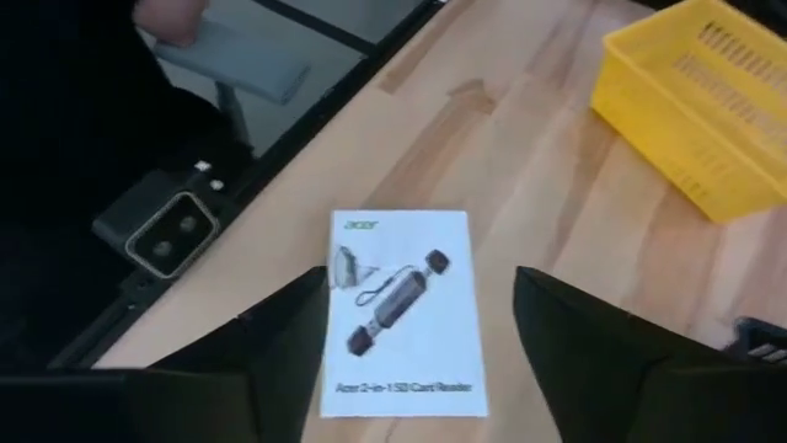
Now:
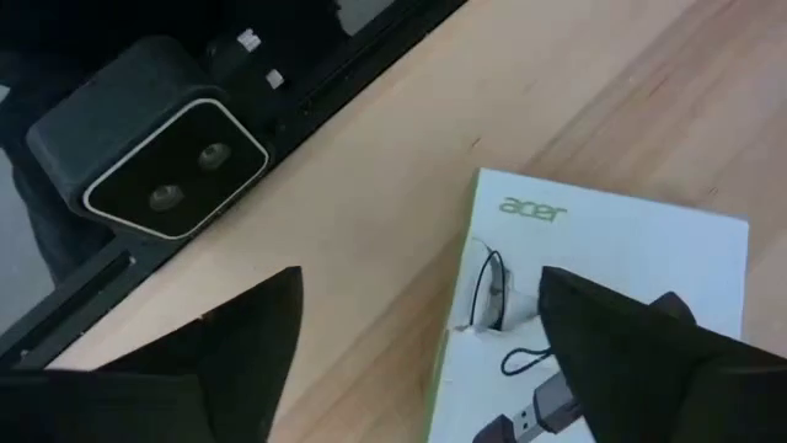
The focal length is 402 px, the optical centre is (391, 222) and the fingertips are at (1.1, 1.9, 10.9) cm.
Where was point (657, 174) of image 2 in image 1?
[434, 193]
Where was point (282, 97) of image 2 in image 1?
[222, 196]
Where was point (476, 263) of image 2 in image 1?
[337, 256]
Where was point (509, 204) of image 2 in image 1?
[349, 224]
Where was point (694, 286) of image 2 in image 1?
[444, 245]
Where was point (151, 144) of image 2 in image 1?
[159, 218]
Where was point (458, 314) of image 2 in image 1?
[331, 282]
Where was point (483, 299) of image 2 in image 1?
[343, 272]
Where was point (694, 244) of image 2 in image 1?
[442, 225]
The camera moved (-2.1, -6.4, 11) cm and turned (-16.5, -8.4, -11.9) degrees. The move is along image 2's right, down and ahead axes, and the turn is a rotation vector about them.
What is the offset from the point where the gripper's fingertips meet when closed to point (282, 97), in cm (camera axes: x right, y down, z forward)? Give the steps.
In image 1: (222, 196)
Lens distortion: small
With the camera's turn undone = (222, 196) rotated by (16.5, 8.4, 11.9) degrees = (299, 49)
Disparity in y = 49 − 97 = -48 px
Pixels from centre = 49 − 222 = -173 px
Depth = (focal length × move down − pixels from centre × move ahead) / disparity = (402 × (-6.4) − (-173) × 11) / (-48) = (-2572.8 − (-1903)) / (-48) = -669.8 / (-48) = 14.0 cm
Right of the camera = (x − centre x) × depth / focal length = (282 − 391) × 14.0 / 402 = -3.8 cm
Down from the camera = (y − centre y) × depth / focal length = (97 − 222) × 14.0 / 402 = -4.4 cm
Offset = (right, down, depth) − fingertips = (-3.8, -4.4, 14.0) − (1.1, 1.9, 10.9) = (-4.9, -6.3, 3.1) cm
Would closing now pinch that exact spot? no
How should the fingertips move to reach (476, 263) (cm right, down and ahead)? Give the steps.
In image 1: (337, 256)
Lens distortion: small
With the camera's turn undone = (337, 256) rotated by (16.5, 8.4, 11.9) degrees = (402, 134)
Disparity in y = 134 − 263 = -129 px
Pixels from centre = 134 − 222 = -88 px
Depth = (focal length × move down − pixels from centre × move ahead) / disparity = (402 × (-6.4) − (-88) × 11) / (-129) = (-2572.8 − (-968)) / (-129) = -1604.8 / (-129) = 12.4 cm
Right of the camera = (x − centre x) × depth / focal length = (476 − 391) × 12.4 / 402 = 2.6 cm
Down from the camera = (y − centre y) × depth / focal length = (263 − 222) × 12.4 / 402 = 1.3 cm
Offset = (right, down, depth) − fingertips = (2.6, 1.3, 12.4) − (1.1, 1.9, 10.9) = (1.5, -0.6, 1.5) cm
Would closing now pinch that exact spot? no
